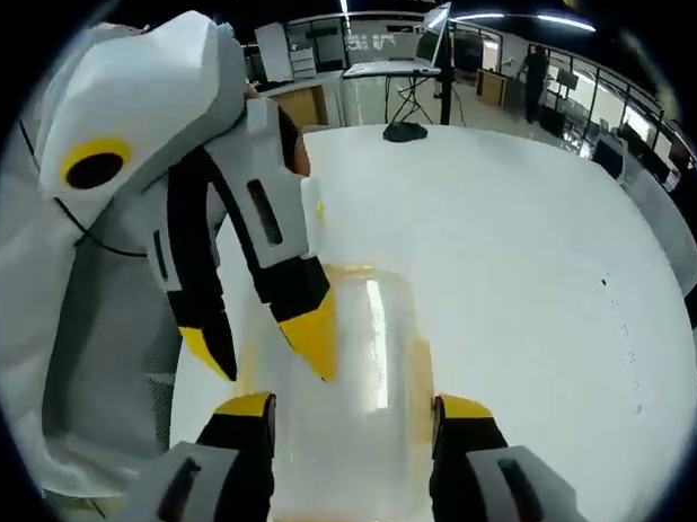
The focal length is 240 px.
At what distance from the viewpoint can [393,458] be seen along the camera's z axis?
0.461 ft

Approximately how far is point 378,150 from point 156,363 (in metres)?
0.524

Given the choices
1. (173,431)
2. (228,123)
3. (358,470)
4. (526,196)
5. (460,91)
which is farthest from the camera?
(460,91)

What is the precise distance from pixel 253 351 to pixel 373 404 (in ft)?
0.423

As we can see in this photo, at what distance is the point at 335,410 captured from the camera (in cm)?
17.3

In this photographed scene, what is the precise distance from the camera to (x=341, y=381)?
189mm

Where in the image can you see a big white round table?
(529,286)

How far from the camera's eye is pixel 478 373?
173mm

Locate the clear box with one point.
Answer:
(349, 410)

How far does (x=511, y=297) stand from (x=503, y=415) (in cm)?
12.7

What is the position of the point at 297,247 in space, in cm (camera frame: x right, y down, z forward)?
(-1.9, -0.5, 8.8)

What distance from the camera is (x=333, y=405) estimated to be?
176 mm

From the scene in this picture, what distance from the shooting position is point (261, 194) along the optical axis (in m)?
0.085

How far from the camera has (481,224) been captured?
0.285m

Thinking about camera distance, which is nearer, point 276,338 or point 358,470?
point 358,470

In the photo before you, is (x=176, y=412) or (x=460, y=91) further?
(x=460, y=91)

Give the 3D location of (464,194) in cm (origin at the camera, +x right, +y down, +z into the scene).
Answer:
(17.8, -10.6, 32.9)

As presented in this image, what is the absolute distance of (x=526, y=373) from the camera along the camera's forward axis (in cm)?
16.2

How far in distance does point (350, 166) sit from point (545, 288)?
0.363 meters
